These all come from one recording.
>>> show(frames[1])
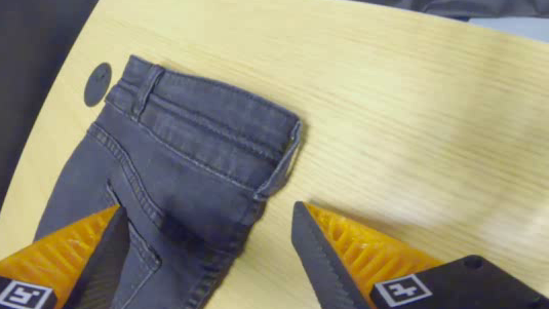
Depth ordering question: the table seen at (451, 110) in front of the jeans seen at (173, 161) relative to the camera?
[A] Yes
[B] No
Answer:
[A] Yes
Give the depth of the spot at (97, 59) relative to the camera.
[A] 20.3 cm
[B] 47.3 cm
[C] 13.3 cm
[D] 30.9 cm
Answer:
[D] 30.9 cm
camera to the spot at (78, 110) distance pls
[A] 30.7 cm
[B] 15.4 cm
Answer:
[A] 30.7 cm
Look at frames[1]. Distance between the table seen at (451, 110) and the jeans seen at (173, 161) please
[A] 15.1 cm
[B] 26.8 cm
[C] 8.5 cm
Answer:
[A] 15.1 cm
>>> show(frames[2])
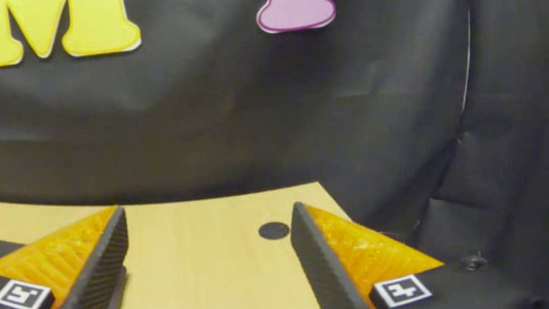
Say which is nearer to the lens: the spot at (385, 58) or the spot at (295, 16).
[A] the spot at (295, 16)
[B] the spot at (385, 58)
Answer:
[A] the spot at (295, 16)
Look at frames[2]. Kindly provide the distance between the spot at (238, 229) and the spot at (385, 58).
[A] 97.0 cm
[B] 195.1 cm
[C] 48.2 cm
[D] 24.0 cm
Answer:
[C] 48.2 cm
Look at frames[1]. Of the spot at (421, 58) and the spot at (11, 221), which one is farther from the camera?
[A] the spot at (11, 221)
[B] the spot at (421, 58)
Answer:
[A] the spot at (11, 221)
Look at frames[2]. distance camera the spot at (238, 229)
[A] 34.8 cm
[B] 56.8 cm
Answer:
[B] 56.8 cm
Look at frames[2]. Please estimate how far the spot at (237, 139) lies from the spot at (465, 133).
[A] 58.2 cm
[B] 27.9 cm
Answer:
[A] 58.2 cm
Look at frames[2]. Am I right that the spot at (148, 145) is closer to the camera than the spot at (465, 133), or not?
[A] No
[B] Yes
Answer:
[B] Yes
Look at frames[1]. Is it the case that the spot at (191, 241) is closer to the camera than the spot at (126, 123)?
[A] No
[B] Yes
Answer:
[B] Yes
